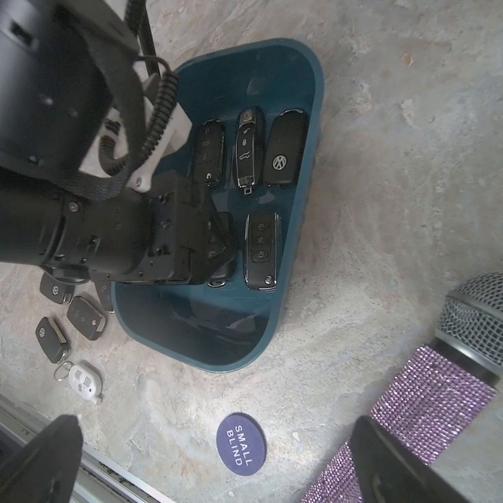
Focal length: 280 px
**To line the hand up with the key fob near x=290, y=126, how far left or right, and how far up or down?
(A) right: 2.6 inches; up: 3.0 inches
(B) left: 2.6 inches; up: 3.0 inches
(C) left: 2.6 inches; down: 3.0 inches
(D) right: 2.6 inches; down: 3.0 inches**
(A) right: 2.6 inches; up: 3.0 inches

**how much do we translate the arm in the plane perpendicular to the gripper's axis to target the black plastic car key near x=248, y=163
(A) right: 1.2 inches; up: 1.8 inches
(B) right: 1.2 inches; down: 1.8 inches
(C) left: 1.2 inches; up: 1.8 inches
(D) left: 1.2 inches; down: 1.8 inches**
(A) right: 1.2 inches; up: 1.8 inches

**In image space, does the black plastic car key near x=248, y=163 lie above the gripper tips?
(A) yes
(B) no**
(A) yes

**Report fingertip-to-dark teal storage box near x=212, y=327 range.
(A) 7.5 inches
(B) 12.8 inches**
(A) 7.5 inches

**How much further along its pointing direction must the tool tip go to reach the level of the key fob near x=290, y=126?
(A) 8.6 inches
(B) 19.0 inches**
(A) 8.6 inches

